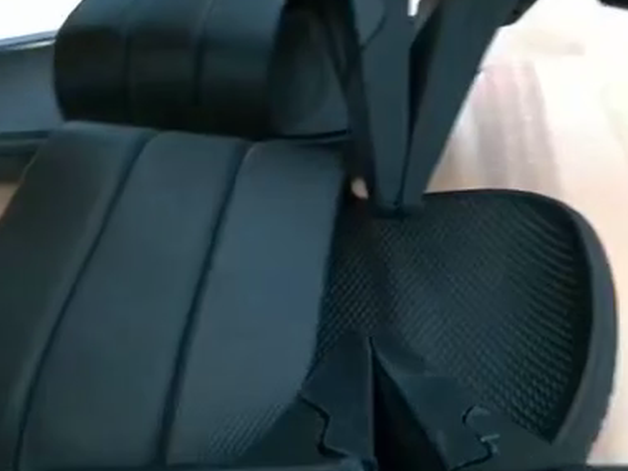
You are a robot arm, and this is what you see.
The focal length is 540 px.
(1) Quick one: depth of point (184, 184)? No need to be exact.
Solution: 129 millimeters
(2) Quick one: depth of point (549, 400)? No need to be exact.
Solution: 99 millimeters
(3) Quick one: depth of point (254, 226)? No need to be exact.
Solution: 122 millimeters
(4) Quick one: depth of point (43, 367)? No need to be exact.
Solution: 100 millimeters
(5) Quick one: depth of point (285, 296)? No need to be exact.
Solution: 111 millimeters
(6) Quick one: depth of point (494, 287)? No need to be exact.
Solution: 115 millimeters
